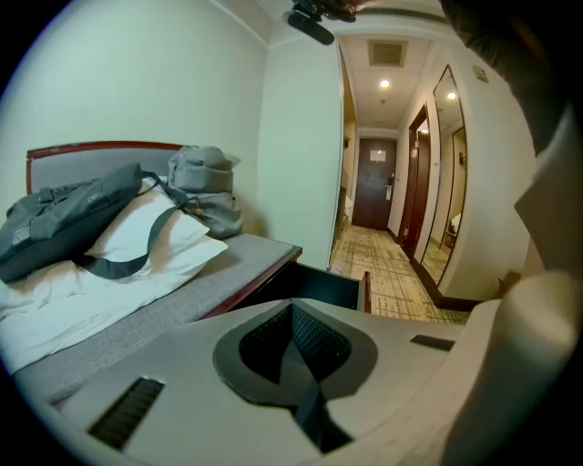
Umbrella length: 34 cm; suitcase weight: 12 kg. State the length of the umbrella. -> 34 cm
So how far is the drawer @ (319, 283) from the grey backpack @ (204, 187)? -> 54 cm
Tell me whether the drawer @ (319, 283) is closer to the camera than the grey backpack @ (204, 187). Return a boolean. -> False
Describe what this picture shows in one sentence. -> A wide-angle view of what looks like a hotel room shows bags and white bedding on a grey padded surface at left, a hallway leading to a dark door, and grey equipment in the foreground.
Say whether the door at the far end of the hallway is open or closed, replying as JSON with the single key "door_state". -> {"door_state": "closed"}
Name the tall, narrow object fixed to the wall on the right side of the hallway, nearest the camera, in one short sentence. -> It is a tall wall mirror.
